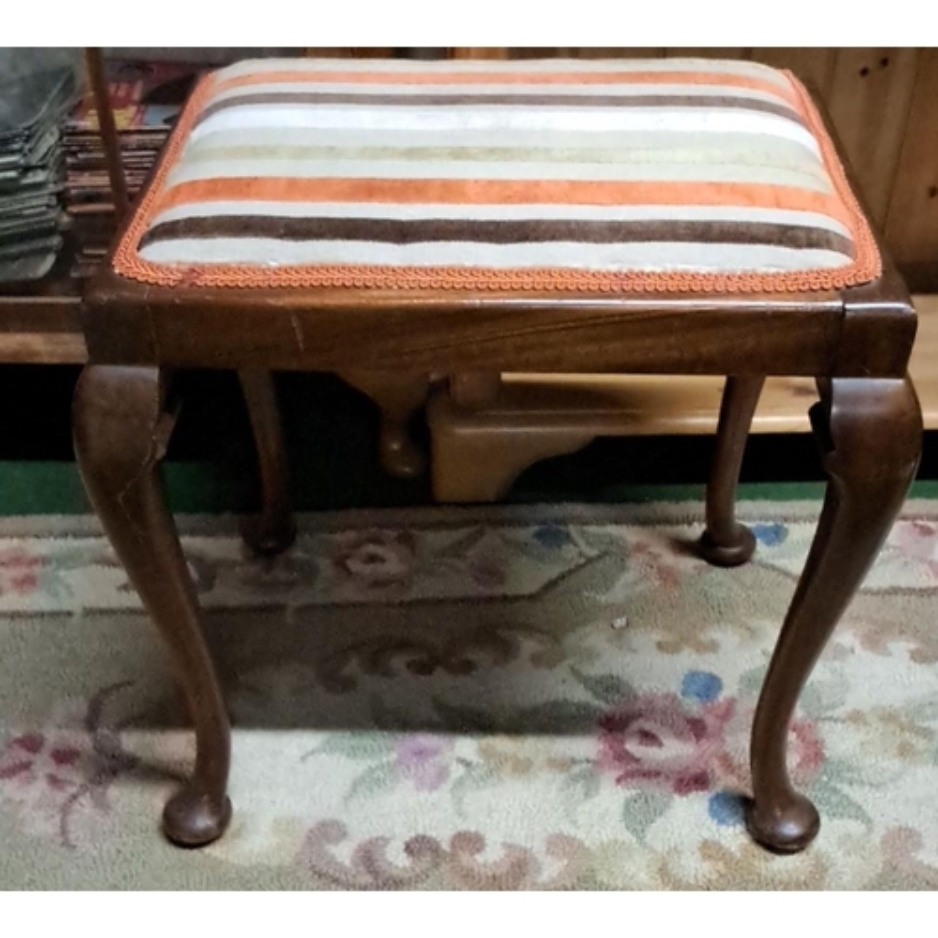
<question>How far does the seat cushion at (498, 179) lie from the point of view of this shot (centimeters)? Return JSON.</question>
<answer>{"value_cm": 120.4}</answer>
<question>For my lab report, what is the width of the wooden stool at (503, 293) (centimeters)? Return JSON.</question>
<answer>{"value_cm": 50.2}</answer>
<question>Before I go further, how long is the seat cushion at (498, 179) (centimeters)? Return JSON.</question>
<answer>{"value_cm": 43.8}</answer>
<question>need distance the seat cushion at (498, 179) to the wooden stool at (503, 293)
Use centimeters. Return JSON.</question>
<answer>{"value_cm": 10.5}</answer>
